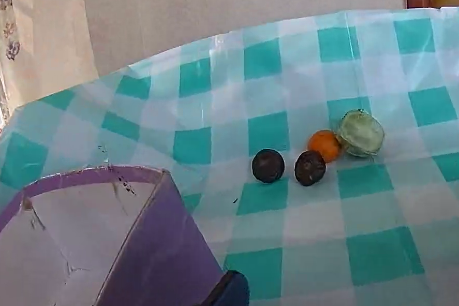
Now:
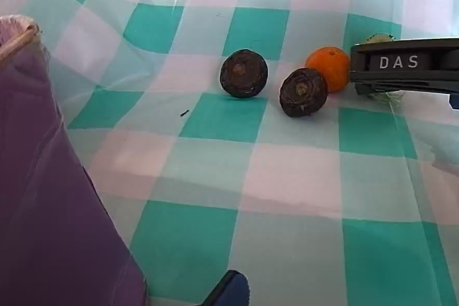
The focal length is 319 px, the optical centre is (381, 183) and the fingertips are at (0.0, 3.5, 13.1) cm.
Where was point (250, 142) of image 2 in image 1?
[283, 207]
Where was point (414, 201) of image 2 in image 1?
[393, 215]
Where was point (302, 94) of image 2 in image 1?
[308, 169]
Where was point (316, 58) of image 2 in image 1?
[313, 141]
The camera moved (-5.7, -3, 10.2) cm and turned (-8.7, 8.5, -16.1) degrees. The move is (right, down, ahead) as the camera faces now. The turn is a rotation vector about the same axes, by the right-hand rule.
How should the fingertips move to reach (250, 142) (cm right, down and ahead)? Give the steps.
In image 1: (283, 207)
Lens distortion: too large to triangulate
Estimated depth ≈ 19.9 cm
Right of the camera ≈ -8.7 cm
Down from the camera ≈ -2.8 cm
Offset = (right, down, depth) - fingertips = (-8.7, -2.8, 19.9) - (0.0, 3.5, 13.1) = (-8.7, -6.3, 6.8) cm
If I closed now, would that point be between the fingertips? no
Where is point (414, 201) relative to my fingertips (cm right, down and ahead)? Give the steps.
In image 1: (393, 215)
Lens distortion: small
Corrected for the turn = (393, 215) rotated by (8.7, -8.5, 16.1) degrees = (343, 162)
Shift in x = 343 - 414 = -71 px
Pixels from centre = 343 - 381 = -38 px
Depth = (focal length × move right - pixels from centre × move ahead) / shift = (319 × (-5.7) - (-38) × 10.2) / (-71) = (-1818.3 - (-387.6)) / (-71) = -1430.7 / (-71) = 20.2 cm
Right of the camera = (x - centre x) × depth / focal length = (414 - 381) × 20.2 / 319 = 2.1 cm
Down from the camera = (y - centre y) × depth / focal length = (201 - 183) × 20.2 / 319 = 1.1 cm
Offset = (right, down, depth) - fingertips = (2.1, 1.1, 20.2) - (0.0, 3.5, 13.1) = (2.1, -2.4, 7.1) cm
If I closed now, would that point be between the fingertips? no
